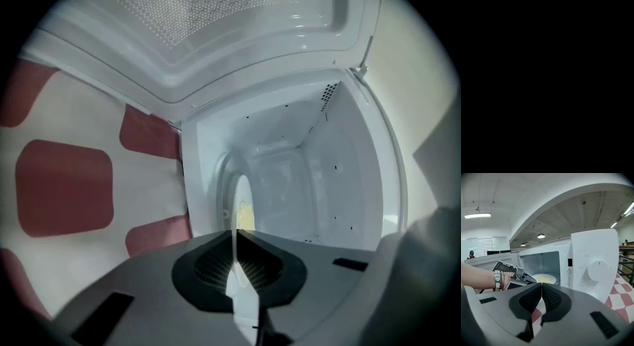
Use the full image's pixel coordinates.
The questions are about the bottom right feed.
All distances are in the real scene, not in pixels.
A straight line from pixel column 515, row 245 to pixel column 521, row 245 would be 0.6m long.
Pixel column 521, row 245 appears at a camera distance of 4.9m.
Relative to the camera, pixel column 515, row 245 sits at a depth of 4.5m.
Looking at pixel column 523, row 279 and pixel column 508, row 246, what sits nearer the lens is pixel column 523, row 279.
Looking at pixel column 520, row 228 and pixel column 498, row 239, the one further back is pixel column 498, row 239.
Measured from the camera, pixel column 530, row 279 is 0.2m away.
